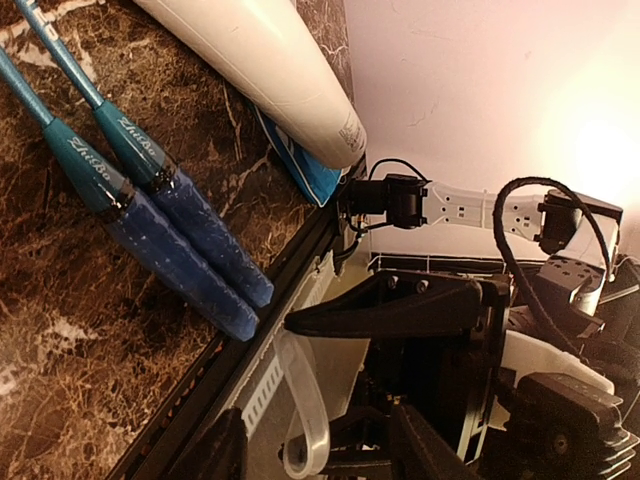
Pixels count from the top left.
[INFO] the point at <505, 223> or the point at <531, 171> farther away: The point at <531, 171>.
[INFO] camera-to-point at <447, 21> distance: 59 cm.
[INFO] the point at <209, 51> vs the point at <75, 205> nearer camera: The point at <75, 205>.
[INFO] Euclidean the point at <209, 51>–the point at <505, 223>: 45 cm.
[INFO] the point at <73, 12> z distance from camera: 11 cm.
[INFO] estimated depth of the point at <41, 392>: 11 cm.
